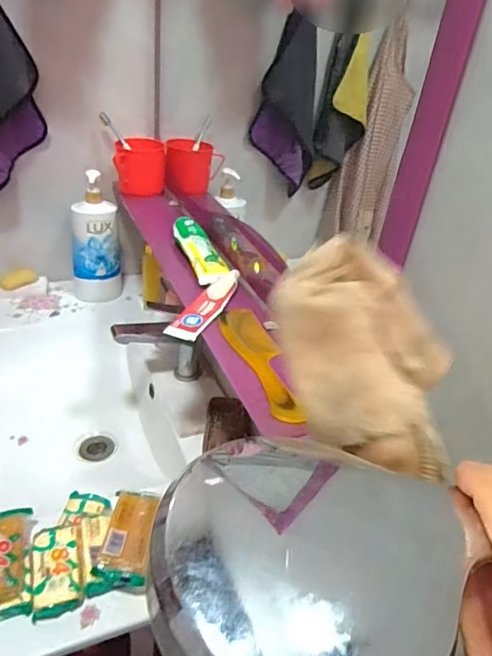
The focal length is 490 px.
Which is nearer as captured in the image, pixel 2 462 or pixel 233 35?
pixel 2 462

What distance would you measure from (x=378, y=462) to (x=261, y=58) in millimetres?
1008

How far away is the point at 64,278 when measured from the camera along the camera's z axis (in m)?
1.147

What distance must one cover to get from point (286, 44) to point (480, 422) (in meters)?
0.956

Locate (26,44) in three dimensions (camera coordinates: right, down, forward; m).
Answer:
(-0.383, -0.496, 0.865)

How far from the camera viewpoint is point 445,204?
0.367m

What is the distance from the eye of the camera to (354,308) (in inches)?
10.67

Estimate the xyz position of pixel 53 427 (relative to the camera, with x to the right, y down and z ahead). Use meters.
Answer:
(-0.365, 0.188, 0.938)

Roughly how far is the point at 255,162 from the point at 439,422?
0.912 m

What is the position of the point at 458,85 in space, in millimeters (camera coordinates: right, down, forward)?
(147, -167, 341)

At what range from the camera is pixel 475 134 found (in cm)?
33.7

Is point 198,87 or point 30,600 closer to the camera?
point 30,600

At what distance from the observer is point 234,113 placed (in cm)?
108.5

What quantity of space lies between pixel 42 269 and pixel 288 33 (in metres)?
0.734

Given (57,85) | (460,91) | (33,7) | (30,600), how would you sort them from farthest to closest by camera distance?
(57,85)
(33,7)
(30,600)
(460,91)

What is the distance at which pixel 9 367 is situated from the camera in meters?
0.945

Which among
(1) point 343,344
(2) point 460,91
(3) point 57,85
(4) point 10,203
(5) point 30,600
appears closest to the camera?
(1) point 343,344

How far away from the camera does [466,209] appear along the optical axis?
35.2 cm

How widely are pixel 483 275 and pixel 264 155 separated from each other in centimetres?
89.9

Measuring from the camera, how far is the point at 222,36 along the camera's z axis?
1.001 metres

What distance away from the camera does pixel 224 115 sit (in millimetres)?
1083

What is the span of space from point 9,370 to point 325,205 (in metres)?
0.870

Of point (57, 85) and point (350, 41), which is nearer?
point (57, 85)
